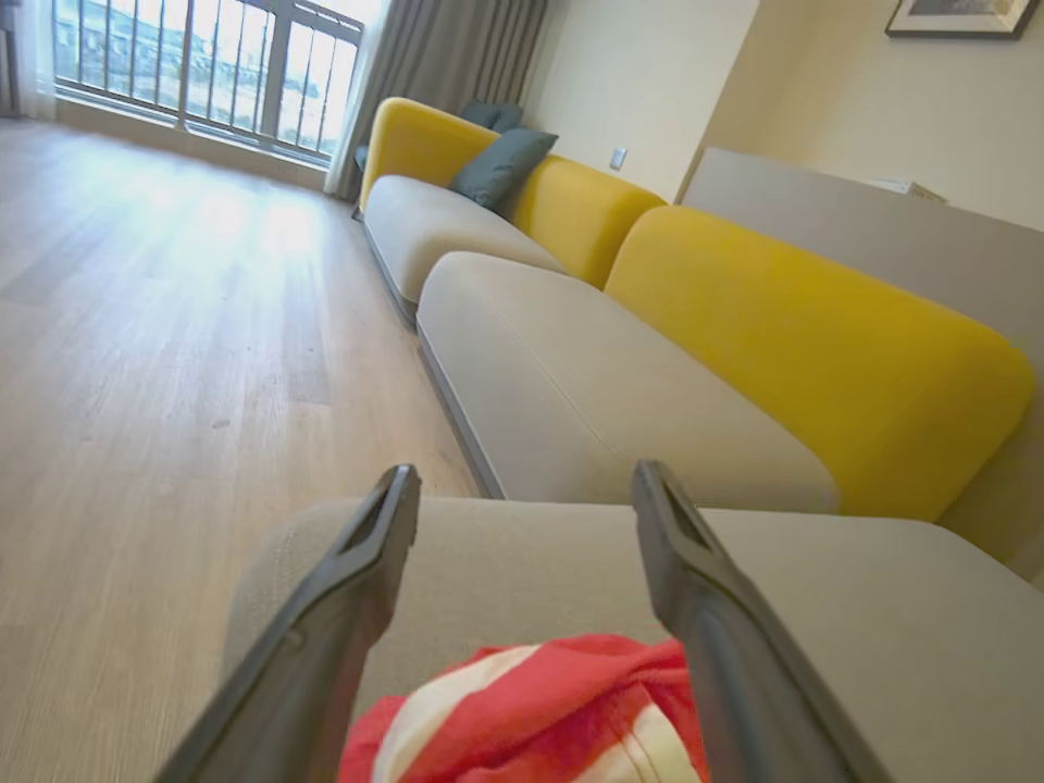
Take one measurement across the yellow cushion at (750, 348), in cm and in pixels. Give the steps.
Actual span ≈ 114.3 cm
Edges: (607, 287), (992, 452)
Apparent span = sqrt((992 - 607)^2 + (452 - 287)^2) = 419 px
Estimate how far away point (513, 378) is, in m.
1.027
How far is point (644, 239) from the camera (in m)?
1.745
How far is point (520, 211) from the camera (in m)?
2.454
